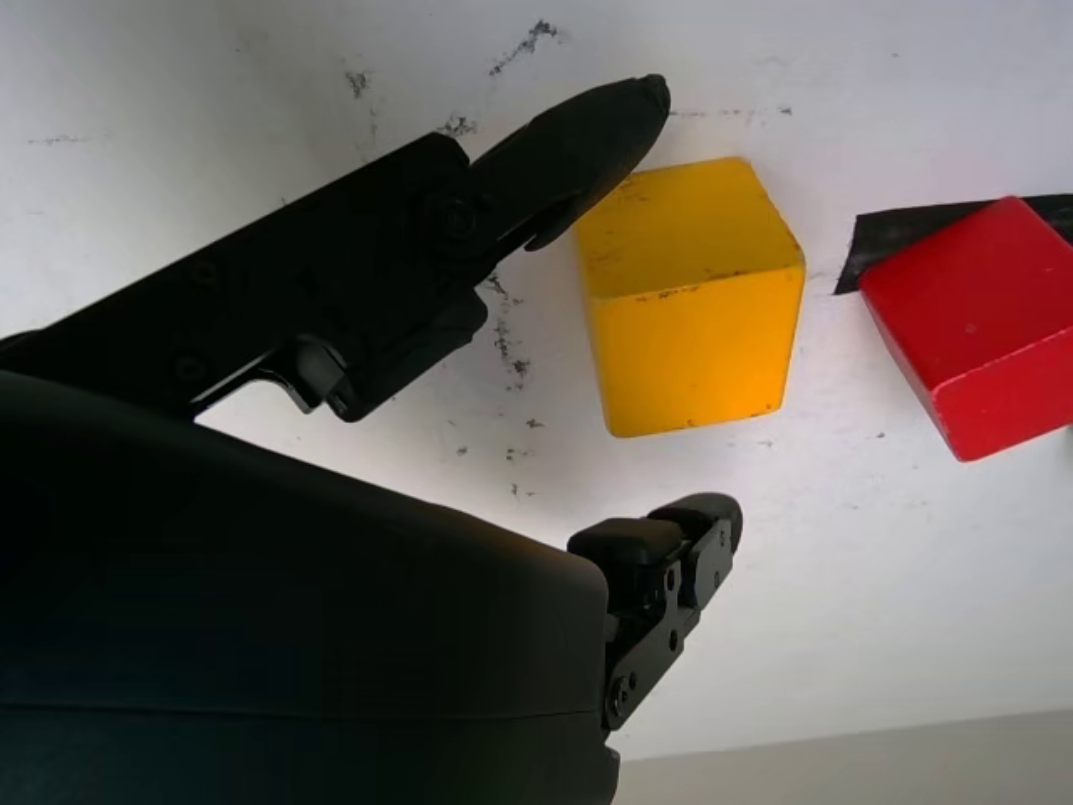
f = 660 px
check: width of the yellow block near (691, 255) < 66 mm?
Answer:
yes
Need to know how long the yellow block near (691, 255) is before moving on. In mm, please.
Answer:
around 65 mm
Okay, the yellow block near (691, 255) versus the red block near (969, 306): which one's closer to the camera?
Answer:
the yellow block
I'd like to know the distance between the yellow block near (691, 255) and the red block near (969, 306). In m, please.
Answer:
around 0.087 m
